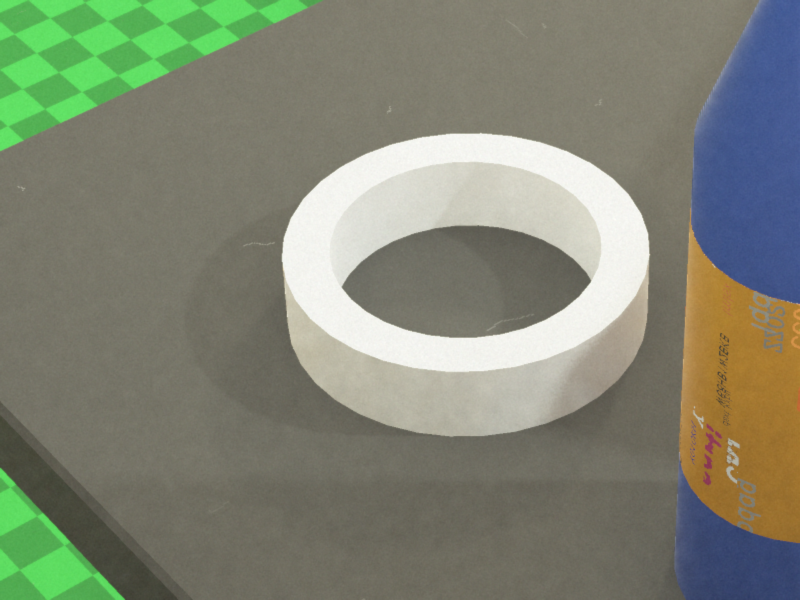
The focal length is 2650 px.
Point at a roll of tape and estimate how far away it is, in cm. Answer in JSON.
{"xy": [466, 369], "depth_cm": 70.1}
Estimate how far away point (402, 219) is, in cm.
77.6
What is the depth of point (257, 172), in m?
0.81
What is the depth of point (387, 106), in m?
0.83
